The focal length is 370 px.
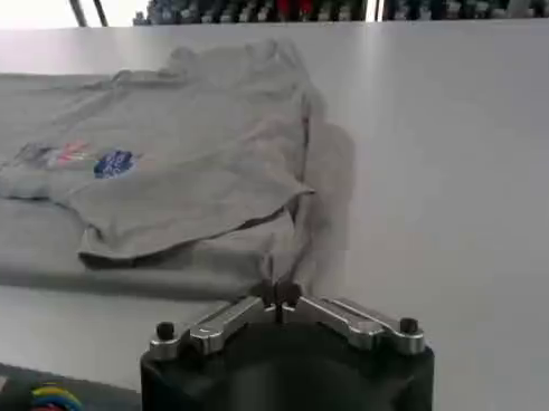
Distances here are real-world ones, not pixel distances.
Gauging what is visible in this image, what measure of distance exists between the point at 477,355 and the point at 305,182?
0.17 metres

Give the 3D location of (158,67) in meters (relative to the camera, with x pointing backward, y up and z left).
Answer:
(-0.520, 0.194, 0.164)

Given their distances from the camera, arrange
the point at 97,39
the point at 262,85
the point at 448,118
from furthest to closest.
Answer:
the point at 97,39, the point at 262,85, the point at 448,118

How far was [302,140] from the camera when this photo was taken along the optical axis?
354mm

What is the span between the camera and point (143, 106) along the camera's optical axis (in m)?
0.43

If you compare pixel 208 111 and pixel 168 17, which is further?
pixel 168 17

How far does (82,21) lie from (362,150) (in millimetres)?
2320

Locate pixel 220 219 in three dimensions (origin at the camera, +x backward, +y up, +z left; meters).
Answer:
(-0.274, -0.010, 0.040)

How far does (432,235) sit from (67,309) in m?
0.25

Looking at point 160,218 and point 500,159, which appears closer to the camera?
point 160,218

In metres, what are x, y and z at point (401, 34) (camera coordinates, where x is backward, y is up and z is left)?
(-0.547, 0.250, -0.186)

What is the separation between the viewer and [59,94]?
1.569 ft

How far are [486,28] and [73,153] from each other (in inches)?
22.63

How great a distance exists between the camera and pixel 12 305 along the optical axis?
0.24 m

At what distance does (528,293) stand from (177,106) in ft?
1.22

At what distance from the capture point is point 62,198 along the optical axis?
31.2 cm

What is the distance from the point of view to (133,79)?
480 mm

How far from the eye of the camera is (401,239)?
10.40 inches

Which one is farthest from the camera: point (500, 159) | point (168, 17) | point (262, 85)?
point (168, 17)

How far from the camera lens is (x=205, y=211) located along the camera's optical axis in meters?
0.28

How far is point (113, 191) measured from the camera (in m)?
0.30

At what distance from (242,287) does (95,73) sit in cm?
44.8

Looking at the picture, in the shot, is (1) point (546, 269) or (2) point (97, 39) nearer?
(1) point (546, 269)
